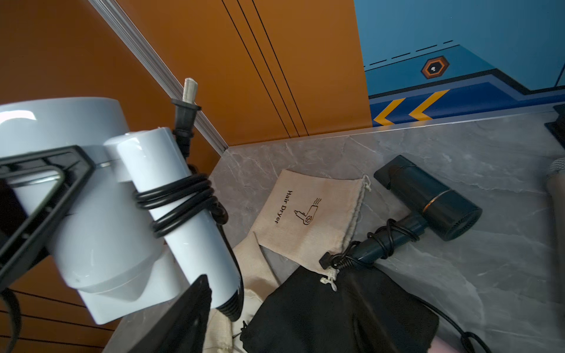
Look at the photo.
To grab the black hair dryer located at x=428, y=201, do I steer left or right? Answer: right
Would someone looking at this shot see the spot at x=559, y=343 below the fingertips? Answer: yes
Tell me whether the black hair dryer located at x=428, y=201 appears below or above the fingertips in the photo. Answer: above
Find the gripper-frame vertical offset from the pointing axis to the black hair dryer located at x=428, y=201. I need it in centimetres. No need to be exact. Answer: down 9
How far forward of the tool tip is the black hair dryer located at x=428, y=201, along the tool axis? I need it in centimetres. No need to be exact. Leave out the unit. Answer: 20
